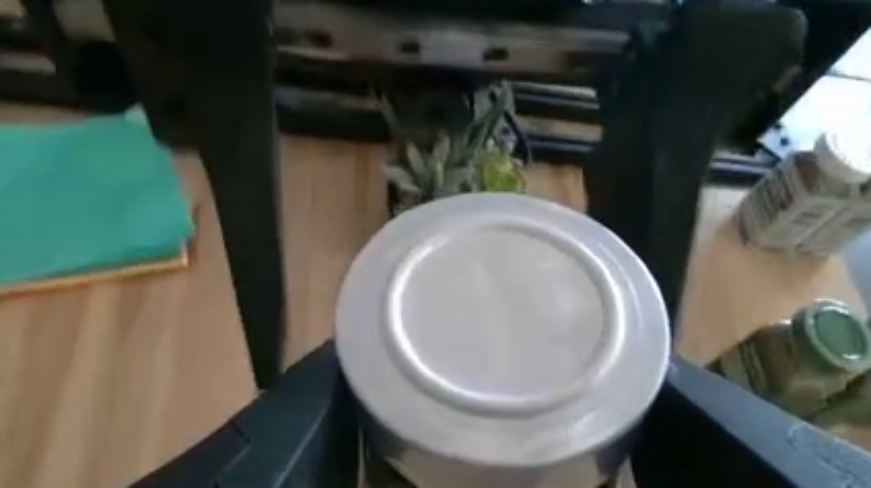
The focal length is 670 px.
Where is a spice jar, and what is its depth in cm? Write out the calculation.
Location: (795, 363)
Opposite edges: (771, 324), (833, 396)
Size in pixels = sqrt((833 - 771)**2 + (396 - 324)**2) = 95 px
True size ~ 5.1 cm
Distance = focal length * true size / size in pixels = 670 * 5.1 / 95 = 36.0 cm
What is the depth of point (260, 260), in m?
0.116
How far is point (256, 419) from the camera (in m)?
0.075
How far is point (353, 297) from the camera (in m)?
0.092
